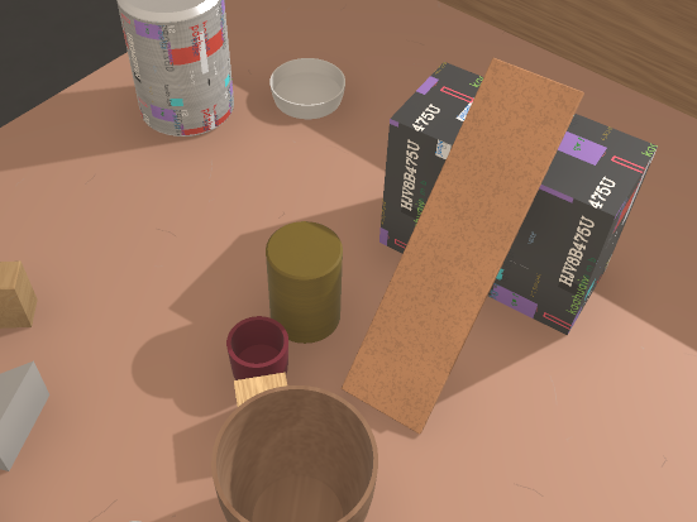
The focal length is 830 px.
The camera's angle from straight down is 40°.
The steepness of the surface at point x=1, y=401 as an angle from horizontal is 40°.
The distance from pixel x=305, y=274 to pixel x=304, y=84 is 26 cm.
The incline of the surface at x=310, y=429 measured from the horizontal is 82°.
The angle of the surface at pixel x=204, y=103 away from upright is 0°.
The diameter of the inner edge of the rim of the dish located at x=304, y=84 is 6 cm.
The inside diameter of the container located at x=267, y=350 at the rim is 3 cm.
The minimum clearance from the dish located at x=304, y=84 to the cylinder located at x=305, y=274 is 17 cm.
